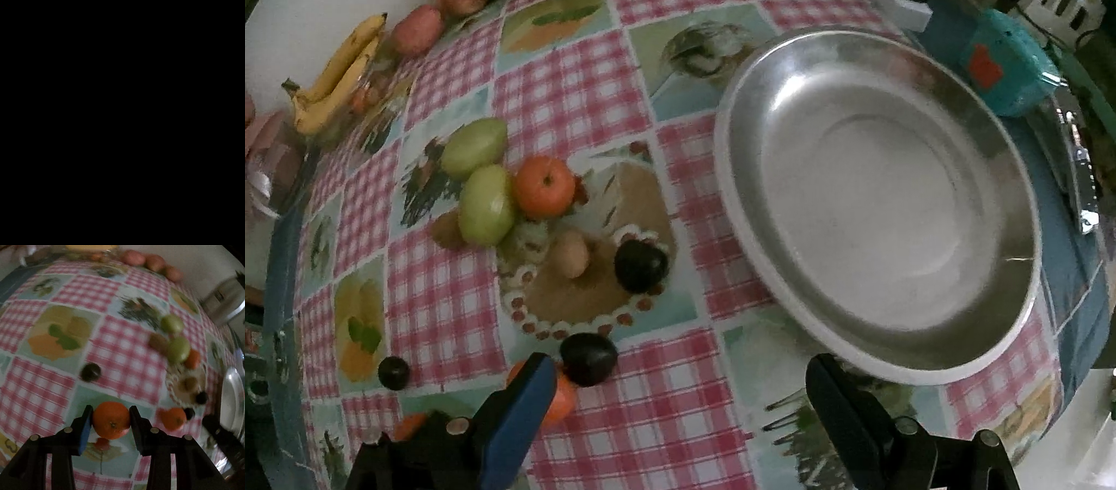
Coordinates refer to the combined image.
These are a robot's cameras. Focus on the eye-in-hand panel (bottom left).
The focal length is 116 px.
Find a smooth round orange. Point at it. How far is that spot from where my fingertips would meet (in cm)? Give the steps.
Where the fingertips would meet: pixel (109, 407), depth ≈ 13.1 cm
Smooth round orange: pixel (111, 420), depth ≈ 9.6 cm
Ahead = object depth - fingertip depth = 9.6 - 13.1 = -3.5 cm
Right of the fingertips ≈ 0.2 cm
Down from the fingertips ≈ 0.2 cm
Distance = √(ahead² + right² + down²) = √((-3.5)² + 0.2² + 0.2²) = 3.5 cm
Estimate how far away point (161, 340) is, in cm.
16.5
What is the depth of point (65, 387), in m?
0.151
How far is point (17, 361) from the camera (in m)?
0.145
